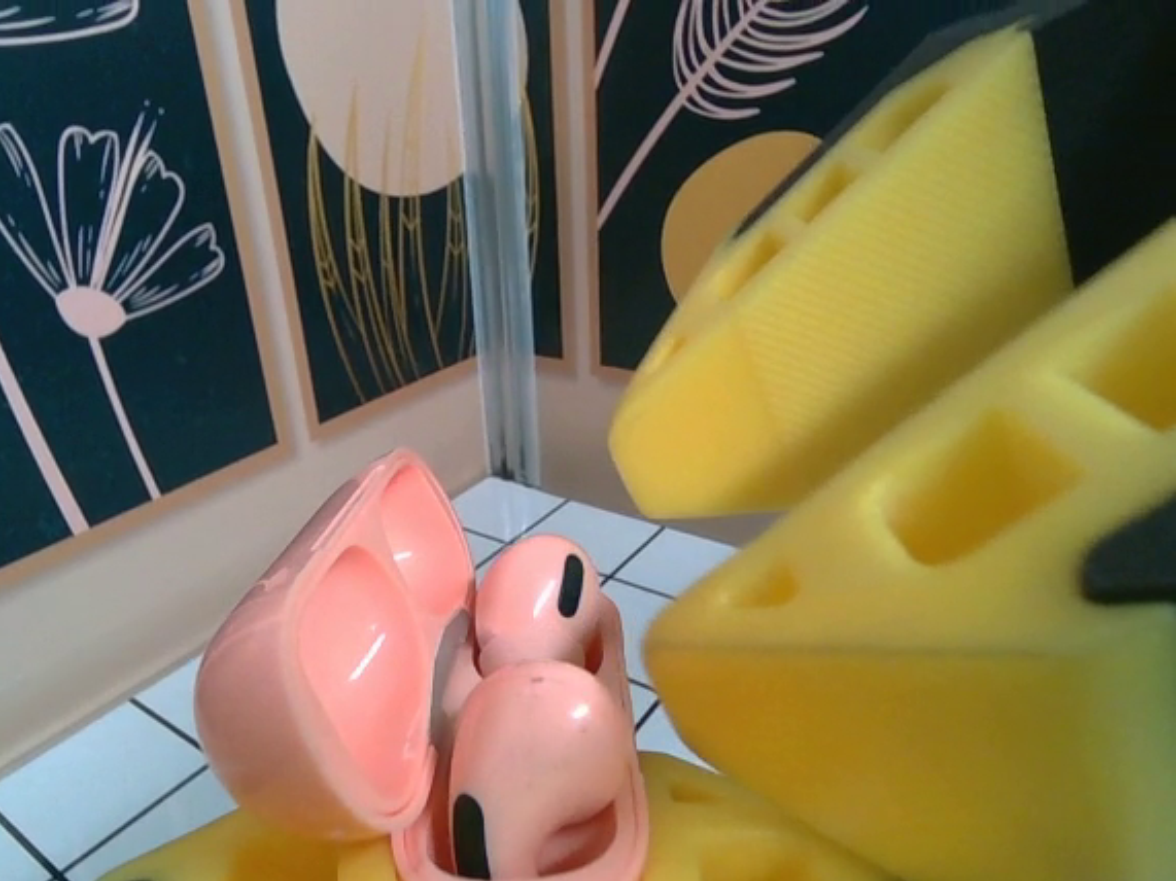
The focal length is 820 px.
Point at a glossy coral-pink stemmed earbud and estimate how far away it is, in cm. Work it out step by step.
Pixel: (542, 742)
Endpoints: (542, 663), (542, 849)
Size in pixels = 849 - 663 = 186 px
True size ≈ 1.5 cm
Depth = focal length * true size / size in pixels = 820 * 1.5 / 186 = 6.6 cm
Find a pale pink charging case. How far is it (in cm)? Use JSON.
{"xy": [386, 581], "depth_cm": 8.1}
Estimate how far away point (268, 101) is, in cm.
56.9
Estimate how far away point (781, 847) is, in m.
0.067
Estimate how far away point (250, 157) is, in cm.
56.8
